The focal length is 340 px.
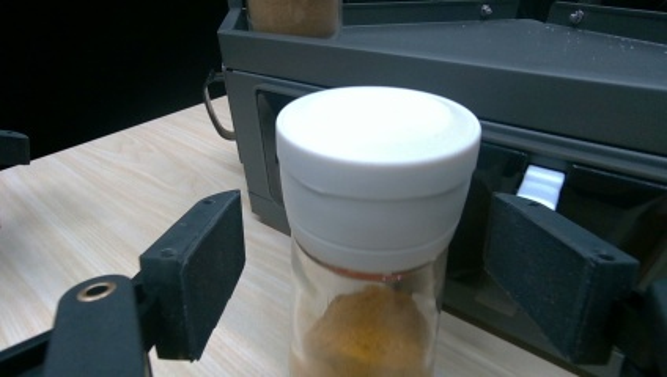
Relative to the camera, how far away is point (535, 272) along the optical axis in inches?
3.12

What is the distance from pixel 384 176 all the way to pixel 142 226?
0.778ft

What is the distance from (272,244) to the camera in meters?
0.237

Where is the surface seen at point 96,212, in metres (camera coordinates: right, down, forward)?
(-0.191, 0.020, 0.275)

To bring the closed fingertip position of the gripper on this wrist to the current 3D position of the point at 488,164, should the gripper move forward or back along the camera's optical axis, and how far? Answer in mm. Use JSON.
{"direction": "forward", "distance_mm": 31}

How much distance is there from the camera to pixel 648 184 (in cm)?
11.8

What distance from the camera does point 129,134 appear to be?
0.419m

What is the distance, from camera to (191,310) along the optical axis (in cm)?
6.6

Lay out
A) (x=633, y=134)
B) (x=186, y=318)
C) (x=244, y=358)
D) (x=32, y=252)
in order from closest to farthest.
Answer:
(x=186, y=318)
(x=633, y=134)
(x=244, y=358)
(x=32, y=252)

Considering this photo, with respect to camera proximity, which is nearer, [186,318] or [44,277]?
[186,318]

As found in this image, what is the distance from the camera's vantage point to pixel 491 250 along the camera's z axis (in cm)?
9.7

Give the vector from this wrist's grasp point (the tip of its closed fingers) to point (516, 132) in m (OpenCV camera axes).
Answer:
(0.064, -0.029, 0.023)

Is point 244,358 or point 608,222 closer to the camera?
point 608,222

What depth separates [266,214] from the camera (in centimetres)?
25.2

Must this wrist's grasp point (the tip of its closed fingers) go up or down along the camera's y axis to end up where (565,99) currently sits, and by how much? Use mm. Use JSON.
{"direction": "up", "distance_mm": 39}

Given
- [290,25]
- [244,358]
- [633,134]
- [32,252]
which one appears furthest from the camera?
[32,252]

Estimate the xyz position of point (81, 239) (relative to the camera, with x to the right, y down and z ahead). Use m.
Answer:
(-0.182, 0.037, 0.245)

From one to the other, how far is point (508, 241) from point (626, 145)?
2.77 inches

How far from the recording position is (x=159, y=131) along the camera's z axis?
16.83 inches

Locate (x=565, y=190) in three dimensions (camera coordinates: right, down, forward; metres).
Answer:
(0.084, 0.001, 0.123)

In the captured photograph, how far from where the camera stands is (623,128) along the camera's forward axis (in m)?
0.117

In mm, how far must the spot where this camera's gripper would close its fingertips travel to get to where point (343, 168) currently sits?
33

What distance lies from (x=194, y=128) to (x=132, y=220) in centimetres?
19.7

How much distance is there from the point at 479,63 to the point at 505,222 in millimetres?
74

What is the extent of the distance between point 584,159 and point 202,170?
304 millimetres

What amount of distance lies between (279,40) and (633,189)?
171 mm

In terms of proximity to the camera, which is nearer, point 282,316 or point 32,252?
point 282,316
